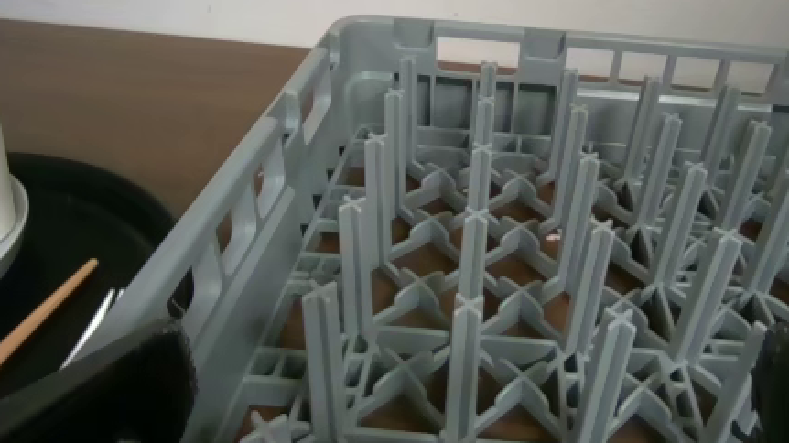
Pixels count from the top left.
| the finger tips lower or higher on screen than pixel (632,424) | higher |
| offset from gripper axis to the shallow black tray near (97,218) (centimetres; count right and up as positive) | [-23.5, -12.9] |
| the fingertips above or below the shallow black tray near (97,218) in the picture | below |
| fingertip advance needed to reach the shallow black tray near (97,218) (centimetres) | 23.9 |
